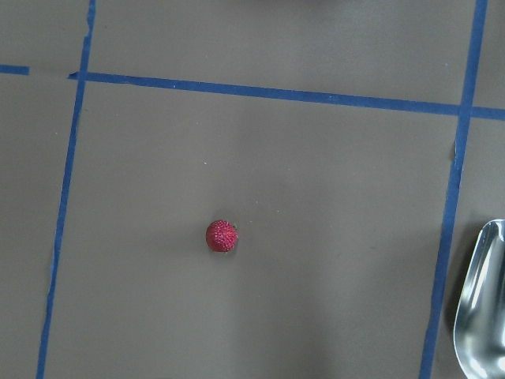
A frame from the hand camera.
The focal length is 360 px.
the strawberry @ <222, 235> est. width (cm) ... 3.2
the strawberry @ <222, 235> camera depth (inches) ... 13.9
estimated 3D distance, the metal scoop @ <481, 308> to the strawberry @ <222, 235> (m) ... 0.240
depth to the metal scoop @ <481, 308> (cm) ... 31.9
